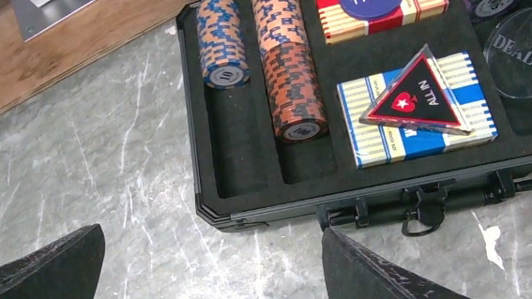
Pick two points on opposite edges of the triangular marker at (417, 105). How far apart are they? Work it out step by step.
Physical span ≈ 5.0 cm
Edges: (391, 81), (446, 132)
Span in the image = √((446 - 391)² + (132 - 81)²) = 75 px
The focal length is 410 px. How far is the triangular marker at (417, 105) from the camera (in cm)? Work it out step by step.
Distance from the camera = focal length × physical span / span in the image = 410 × 5.0 / 75 = 27.3 cm
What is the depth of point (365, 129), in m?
0.28
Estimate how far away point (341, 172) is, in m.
0.29
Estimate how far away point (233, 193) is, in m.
0.33
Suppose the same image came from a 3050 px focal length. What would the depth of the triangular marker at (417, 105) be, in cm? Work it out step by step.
Distance from the camera = focal length × physical span / span in the image = 3050 × 5.0 / 75 = 203.3 cm
